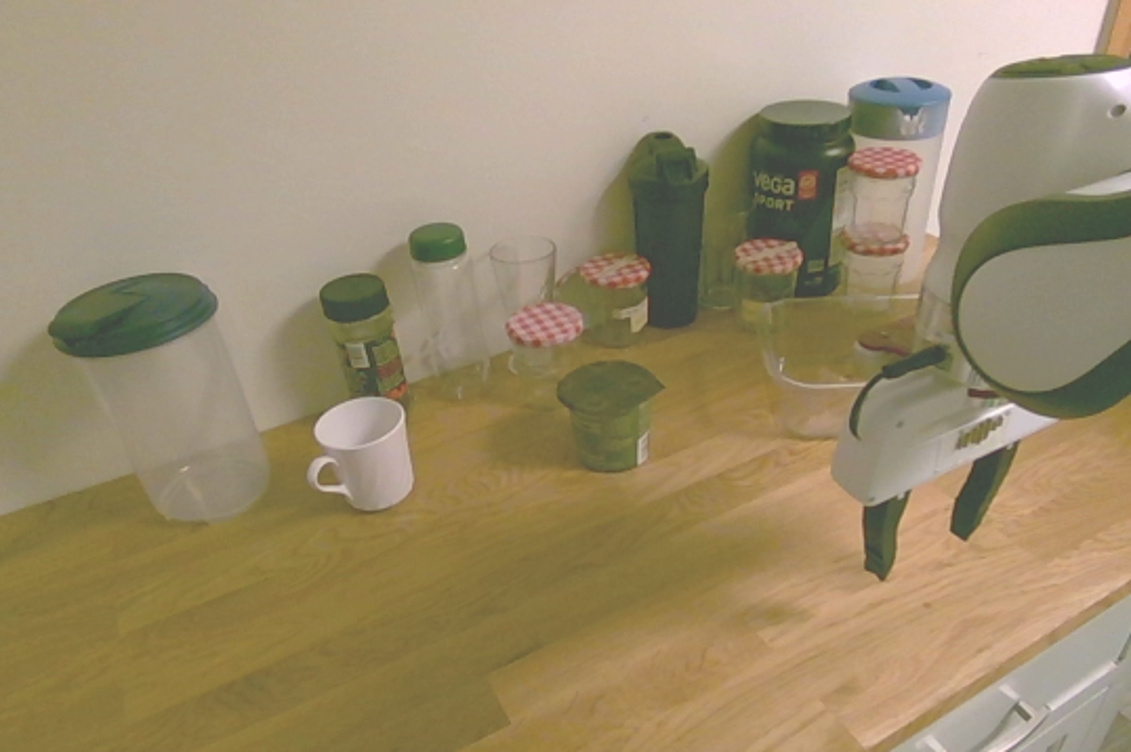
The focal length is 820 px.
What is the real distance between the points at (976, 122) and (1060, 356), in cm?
16.3
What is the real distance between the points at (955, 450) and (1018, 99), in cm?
22.0
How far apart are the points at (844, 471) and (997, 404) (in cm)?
11.6
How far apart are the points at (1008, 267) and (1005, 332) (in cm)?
2.8
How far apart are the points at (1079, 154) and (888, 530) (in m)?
0.27
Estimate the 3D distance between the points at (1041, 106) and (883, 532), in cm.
28.8
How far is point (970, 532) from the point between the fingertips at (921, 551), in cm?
4.2
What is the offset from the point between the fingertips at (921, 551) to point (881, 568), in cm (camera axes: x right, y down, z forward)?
-4.0, 0.9, -2.7
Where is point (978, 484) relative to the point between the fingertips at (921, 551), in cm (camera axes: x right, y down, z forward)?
3.6, -5.3, -1.6
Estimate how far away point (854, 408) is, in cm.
49.7
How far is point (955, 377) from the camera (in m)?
0.50
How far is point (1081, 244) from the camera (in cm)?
33.5
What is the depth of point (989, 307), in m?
0.37
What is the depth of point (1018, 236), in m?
0.36
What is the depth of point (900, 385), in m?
0.50
